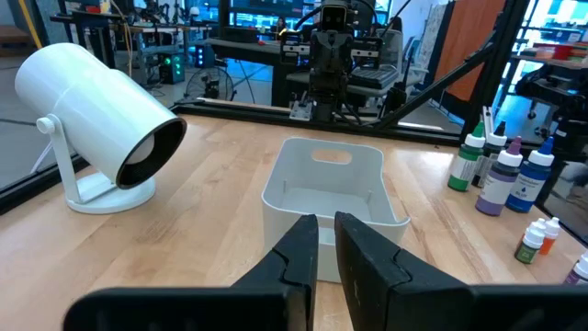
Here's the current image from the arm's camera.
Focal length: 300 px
Q1. Hooking the white cylinder near (111, 115) and towing it leftward across the picture would take it which way, toward the centre or away from the centre?
A1. Away from the centre

Q2. Which side edge of the frame is the white cylinder near (111, 115) farthest from: right or left?
A2. Right

